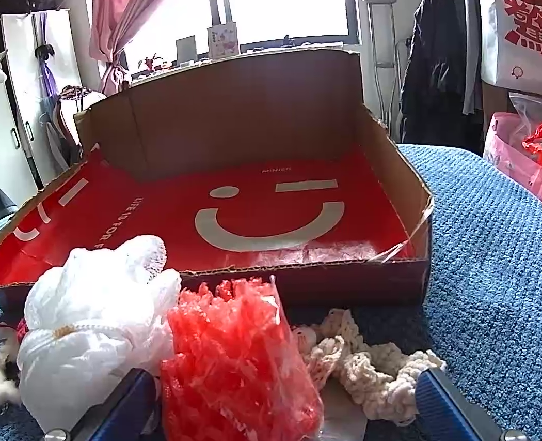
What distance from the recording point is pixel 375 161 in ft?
0.887

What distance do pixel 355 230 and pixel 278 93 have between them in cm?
20.2

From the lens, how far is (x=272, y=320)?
89mm

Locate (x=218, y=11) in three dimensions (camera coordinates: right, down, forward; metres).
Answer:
(-0.342, -1.357, 1.694)

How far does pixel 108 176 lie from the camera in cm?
40.1

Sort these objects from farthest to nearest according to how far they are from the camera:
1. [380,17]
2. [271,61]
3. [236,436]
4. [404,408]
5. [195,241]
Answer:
[380,17], [271,61], [195,241], [404,408], [236,436]

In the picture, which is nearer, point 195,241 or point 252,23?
point 195,241

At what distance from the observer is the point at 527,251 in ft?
0.638

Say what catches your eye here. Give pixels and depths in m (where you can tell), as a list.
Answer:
- clear bag [237, 387]
- cardboard box [397, 170]: 0.194 m

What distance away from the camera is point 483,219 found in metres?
0.241

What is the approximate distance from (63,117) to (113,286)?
1.870 m

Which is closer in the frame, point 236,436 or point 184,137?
point 236,436

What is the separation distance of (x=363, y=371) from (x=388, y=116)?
187.3 centimetres

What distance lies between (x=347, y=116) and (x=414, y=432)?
1.104 ft

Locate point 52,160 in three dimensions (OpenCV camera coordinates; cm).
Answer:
(-130.3, -42.9, 156.2)

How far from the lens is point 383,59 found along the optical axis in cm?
157.6

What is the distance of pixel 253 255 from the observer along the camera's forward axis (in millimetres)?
231

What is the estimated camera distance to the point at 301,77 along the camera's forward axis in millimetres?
342
